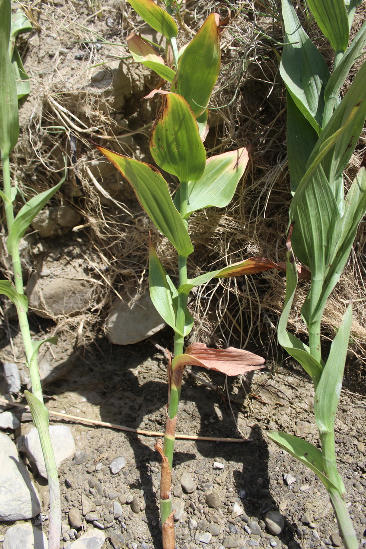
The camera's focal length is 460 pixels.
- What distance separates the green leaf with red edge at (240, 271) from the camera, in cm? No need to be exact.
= 36
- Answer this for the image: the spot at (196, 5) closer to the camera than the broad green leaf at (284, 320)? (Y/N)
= N.
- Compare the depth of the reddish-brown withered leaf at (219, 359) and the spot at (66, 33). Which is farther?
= spot at (66, 33)
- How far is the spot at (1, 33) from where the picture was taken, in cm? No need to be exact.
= 39
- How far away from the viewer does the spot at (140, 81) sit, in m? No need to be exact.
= 0.47
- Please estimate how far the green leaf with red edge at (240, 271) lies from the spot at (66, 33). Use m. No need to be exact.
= 0.33
